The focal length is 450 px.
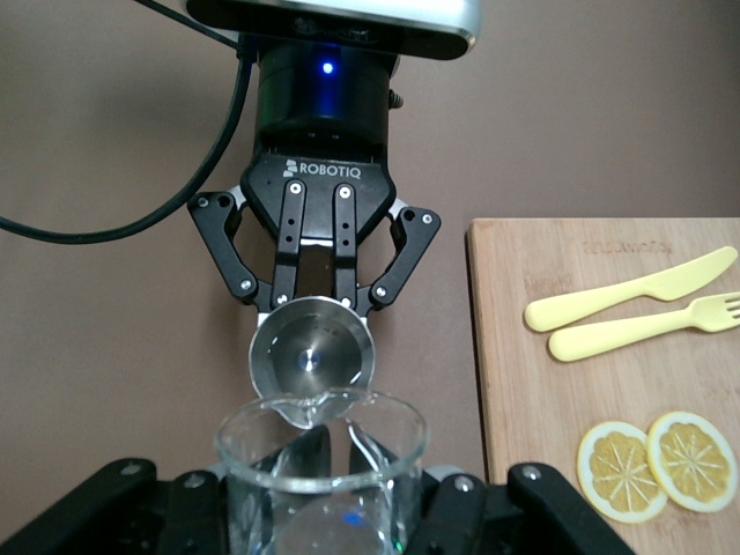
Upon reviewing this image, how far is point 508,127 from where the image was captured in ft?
1.304

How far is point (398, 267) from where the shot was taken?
0.688ft

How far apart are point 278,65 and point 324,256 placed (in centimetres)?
8.9

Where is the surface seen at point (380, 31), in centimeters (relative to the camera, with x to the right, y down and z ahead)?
(0.3, -9.2, 16.5)

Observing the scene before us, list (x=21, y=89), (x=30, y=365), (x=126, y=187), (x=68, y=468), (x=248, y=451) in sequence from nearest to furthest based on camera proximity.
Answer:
(x=248, y=451) → (x=68, y=468) → (x=30, y=365) → (x=126, y=187) → (x=21, y=89)

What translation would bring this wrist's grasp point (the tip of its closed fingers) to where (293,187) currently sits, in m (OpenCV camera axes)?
(-0.026, -0.102, 0.041)

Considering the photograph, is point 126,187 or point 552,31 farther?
point 552,31

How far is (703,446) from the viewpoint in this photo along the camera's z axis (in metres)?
0.286

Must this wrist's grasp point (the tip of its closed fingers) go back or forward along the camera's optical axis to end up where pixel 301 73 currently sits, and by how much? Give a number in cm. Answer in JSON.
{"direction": "forward", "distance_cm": 3.3}

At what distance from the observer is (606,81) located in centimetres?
41.7

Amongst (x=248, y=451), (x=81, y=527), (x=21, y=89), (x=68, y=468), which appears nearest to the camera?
(x=81, y=527)

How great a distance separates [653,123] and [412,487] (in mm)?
427

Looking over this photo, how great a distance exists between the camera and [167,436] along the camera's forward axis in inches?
12.07

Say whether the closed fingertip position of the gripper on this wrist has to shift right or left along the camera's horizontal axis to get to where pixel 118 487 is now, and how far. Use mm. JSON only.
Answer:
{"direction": "left", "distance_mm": 44}

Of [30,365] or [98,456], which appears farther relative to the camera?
[30,365]

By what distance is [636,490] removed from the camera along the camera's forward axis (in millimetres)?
277

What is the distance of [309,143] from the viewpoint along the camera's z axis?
0.687 feet

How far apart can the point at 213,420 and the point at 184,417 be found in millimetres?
21

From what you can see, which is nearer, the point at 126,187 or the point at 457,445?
the point at 457,445

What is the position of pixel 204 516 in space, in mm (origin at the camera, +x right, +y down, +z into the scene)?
(-35, 49, 91)

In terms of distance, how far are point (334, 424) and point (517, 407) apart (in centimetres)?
19.0

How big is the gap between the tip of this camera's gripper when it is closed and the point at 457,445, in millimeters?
167

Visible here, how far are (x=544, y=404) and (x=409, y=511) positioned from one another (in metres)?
0.230

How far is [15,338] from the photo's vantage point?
1.080ft

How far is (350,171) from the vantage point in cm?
21.2

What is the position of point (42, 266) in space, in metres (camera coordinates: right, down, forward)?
(-0.260, -0.010, 0.349)

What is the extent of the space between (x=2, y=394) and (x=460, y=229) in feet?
1.177
